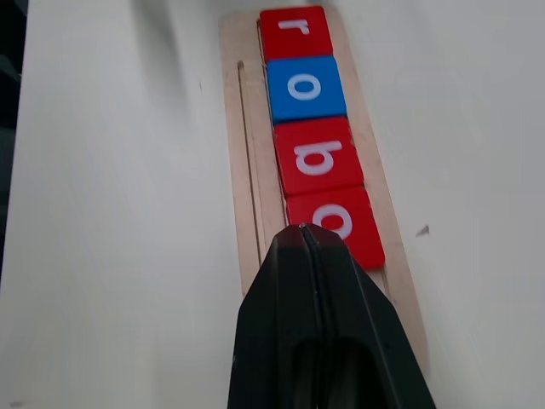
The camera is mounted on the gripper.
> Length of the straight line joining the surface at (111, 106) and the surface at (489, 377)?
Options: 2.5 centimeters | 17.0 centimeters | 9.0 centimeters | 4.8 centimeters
17.0 centimeters
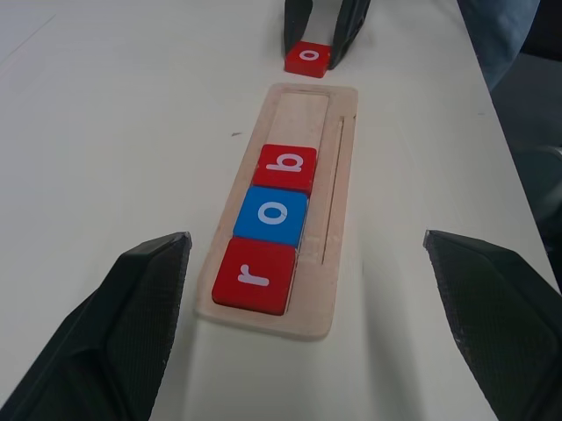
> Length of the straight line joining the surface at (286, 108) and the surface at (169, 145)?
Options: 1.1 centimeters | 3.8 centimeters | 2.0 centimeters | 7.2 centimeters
7.2 centimeters
